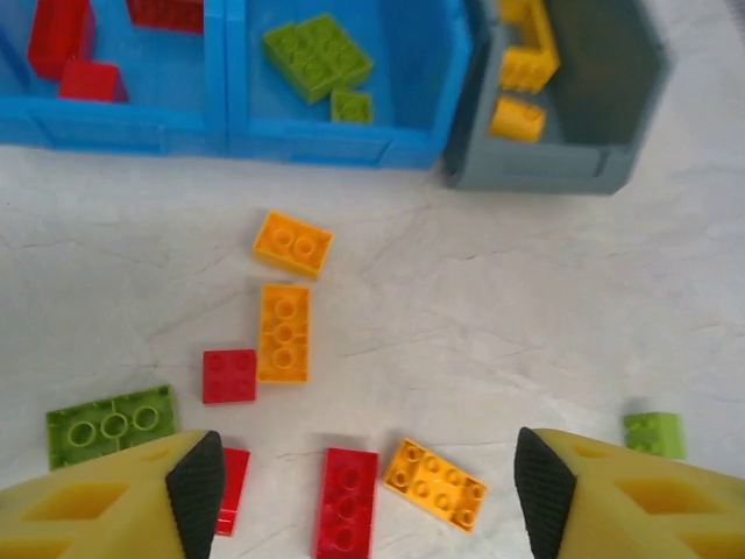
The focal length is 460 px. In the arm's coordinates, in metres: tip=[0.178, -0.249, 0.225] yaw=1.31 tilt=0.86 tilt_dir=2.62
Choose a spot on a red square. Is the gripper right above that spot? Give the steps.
Red square: at (228, 376)
Going straight down, the gripper lands at: (271, 455)
Offset right in the picture: about -0.030 m
Offset up in the picture: about 0.046 m
Picture right, in the arm's axes = (cos(yaw), sin(yaw)) = (cos(1.31), sin(1.31)) = (0.258, 0.966)
Picture up, in the arm's axes = (-sin(yaw), cos(yaw)) = (-0.966, 0.258)
Move = offset right * picture right + offset up * picture up = -0.030 * (0.258, 0.966) + 0.046 * (-0.966, 0.258) = (-0.052, -0.017) m
New position = tip + move = (0.178, -0.249) + (-0.052, -0.017) = (0.126, -0.266) m
Distance to move = sqrt((-0.052)^2 + (-0.017)^2) = 0.055 m
Lined up (within 0.02 m)? 0.055 >= 0.02, so no
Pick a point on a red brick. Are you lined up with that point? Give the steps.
Red brick: at (347, 501)
Going straight down, the gripper lands at: (271, 455)
Offset right in the picture: about 0.044 m
Offset up in the picture: about -0.026 m
Picture right, in the arm's axes = (cos(yaw), sin(yaw)) = (cos(1.31), sin(1.31)) = (0.258, 0.966)
Picture up, in the arm's axes = (-sin(yaw), cos(yaw)) = (-0.966, 0.258)
Move = offset right * picture right + offset up * picture up = 0.044 * (0.258, 0.966) + (-0.026) * (-0.966, 0.258) = (0.036, 0.036) m
New position = tip + move = (0.178, -0.249) + (0.036, 0.036) = (0.214, -0.213) m
Distance to move = sqrt(0.036^2 + 0.036^2) = 0.051 m
Lined up (within 0.02 m)? 0.051 >= 0.02, so no
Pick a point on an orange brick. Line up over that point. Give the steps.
Orange brick: at (437, 480)
Going straight down, the gripper lands at: (271, 455)
Offset right in the picture: about 0.100 m
Offset up in the picture: about -0.016 m
Picture right, in the arm's axes = (cos(yaw), sin(yaw)) = (cos(1.31), sin(1.31)) = (0.258, 0.966)
Picture up, in the arm's axes = (-sin(yaw), cos(yaw)) = (-0.966, 0.258)
Move = offset right * picture right + offset up * picture up = 0.100 * (0.258, 0.966) + (-0.016) * (-0.966, 0.258) = (0.041, 0.092) m
New position = tip + move = (0.178, -0.249) + (0.041, 0.092) = (0.219, -0.157) m
Distance to move = sqrt(0.041^2 + 0.092^2) = 0.101 m
Lined up already (within 0.02 m)? 0.101 >= 0.02, so no
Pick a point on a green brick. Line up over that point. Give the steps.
Green brick: at (111, 426)
Going straight down, the gripper lands at: (271, 455)
Offset right in the picture: about -0.091 m
Offset up in the picture: about 0.016 m
Picture right, in the arm's axes = (cos(yaw), sin(yaw)) = (cos(1.31), sin(1.31)) = (0.258, 0.966)
Picture up, in the arm's axes = (-sin(yaw), cos(yaw)) = (-0.966, 0.258)
Move = offset right * picture right + offset up * picture up = -0.091 * (0.258, 0.966) + 0.016 * (-0.966, 0.258) = (-0.039, -0.084) m
New position = tip + move = (0.178, -0.249) + (-0.039, -0.084) = (0.139, -0.333) m
Distance to move = sqrt((-0.039)^2 + (-0.084)^2) = 0.093 m
Lined up already (within 0.02 m)? 0.093 >= 0.02, so no
